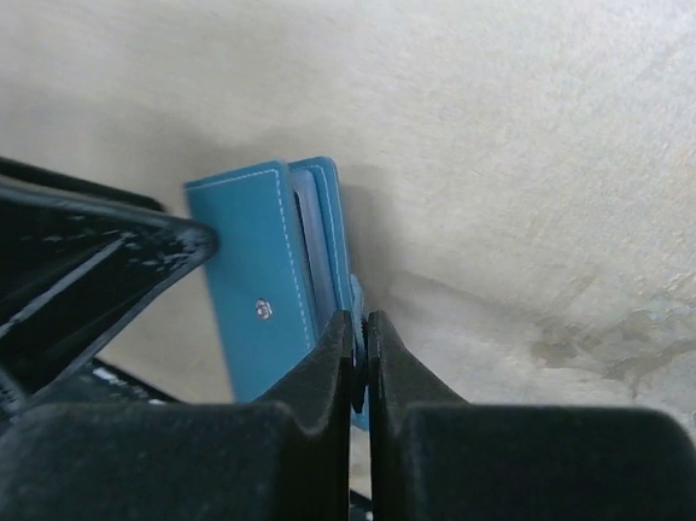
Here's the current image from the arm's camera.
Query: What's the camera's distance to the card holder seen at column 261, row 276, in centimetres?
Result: It's 17.6cm away.
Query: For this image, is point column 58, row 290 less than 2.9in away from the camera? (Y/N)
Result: N
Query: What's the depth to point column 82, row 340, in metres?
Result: Around 0.151m.
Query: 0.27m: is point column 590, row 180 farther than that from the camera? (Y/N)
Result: N
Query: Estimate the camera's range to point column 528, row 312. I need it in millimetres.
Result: Approximately 175mm.
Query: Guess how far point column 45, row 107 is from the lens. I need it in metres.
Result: Point column 45, row 107 sits about 0.238m away.
